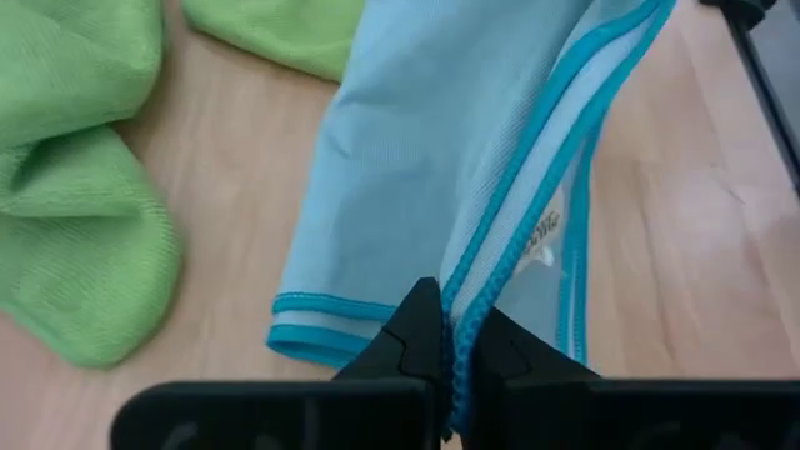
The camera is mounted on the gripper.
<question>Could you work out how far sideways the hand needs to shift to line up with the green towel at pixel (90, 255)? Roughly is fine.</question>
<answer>128 mm to the left</answer>
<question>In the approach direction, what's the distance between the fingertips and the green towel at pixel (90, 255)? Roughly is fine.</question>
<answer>About 41 mm</answer>
